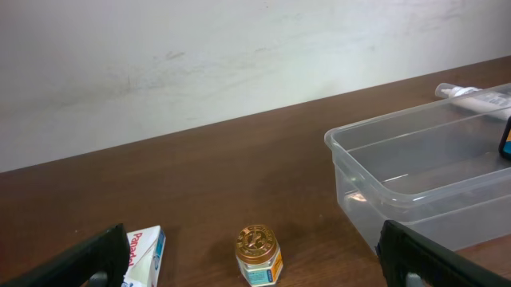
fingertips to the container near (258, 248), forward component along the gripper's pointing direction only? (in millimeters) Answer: Approximately 99 mm.
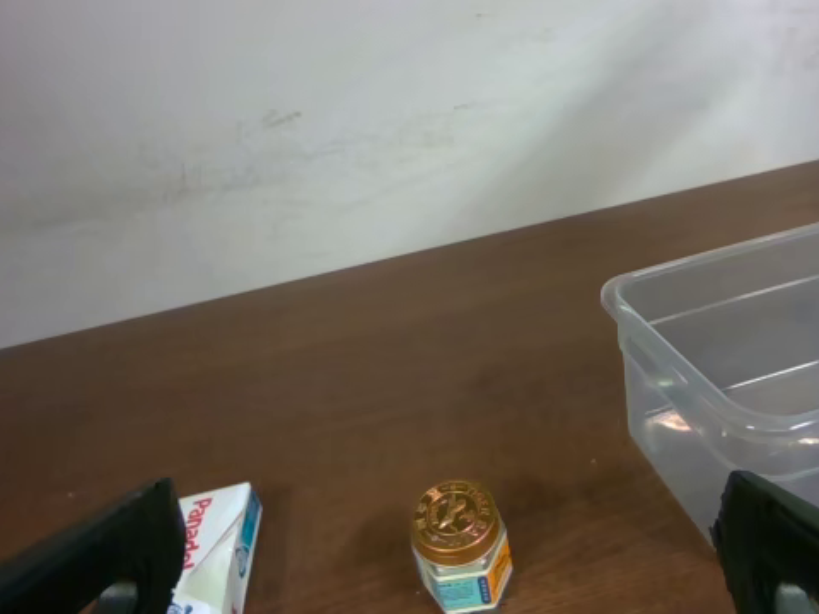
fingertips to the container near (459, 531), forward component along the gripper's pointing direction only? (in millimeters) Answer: Approximately 99 mm.
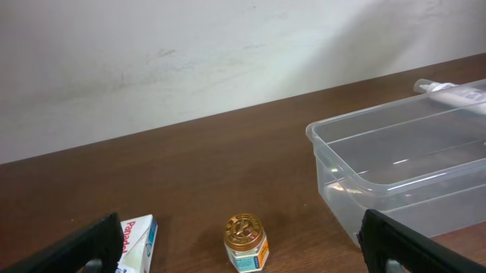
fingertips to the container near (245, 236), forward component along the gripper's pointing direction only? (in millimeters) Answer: Approximately 99 mm.
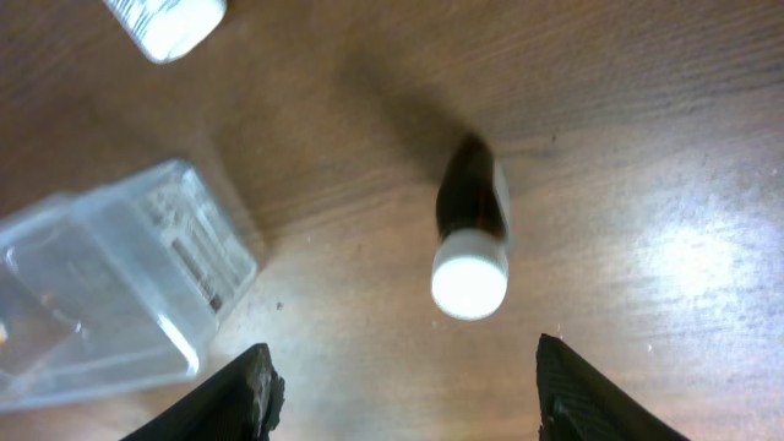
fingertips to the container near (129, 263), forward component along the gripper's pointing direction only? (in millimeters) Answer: Approximately 116 mm.
